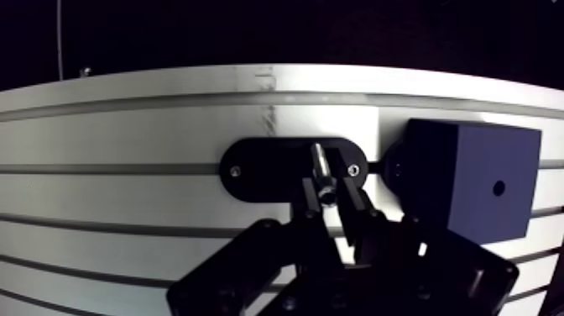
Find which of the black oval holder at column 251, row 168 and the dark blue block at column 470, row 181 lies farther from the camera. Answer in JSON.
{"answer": "black oval holder"}

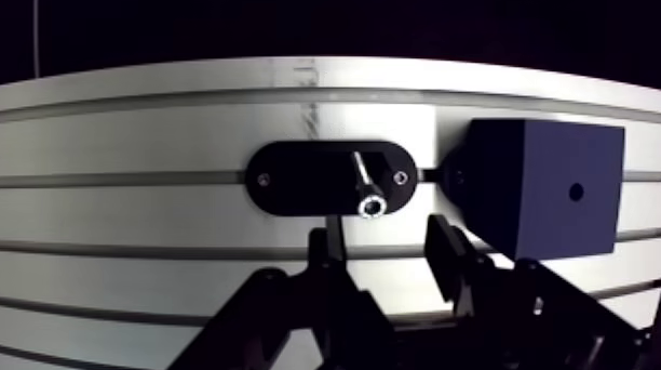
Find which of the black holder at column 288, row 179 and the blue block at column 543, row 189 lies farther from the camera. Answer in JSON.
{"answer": "black holder"}

